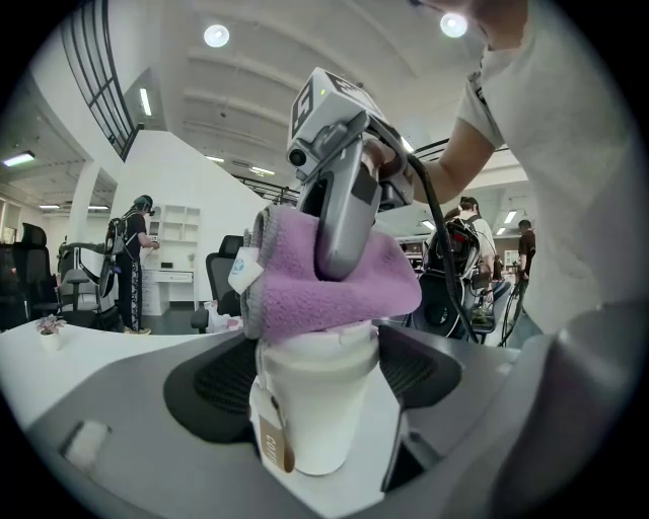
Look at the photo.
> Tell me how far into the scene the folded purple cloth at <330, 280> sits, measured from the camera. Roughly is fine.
99 mm.
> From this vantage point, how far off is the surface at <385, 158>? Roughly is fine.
120 mm.
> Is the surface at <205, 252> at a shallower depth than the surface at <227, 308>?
Nope.
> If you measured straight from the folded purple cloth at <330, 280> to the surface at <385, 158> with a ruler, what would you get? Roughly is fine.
121 mm.
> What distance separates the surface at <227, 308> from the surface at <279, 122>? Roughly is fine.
6767 mm.
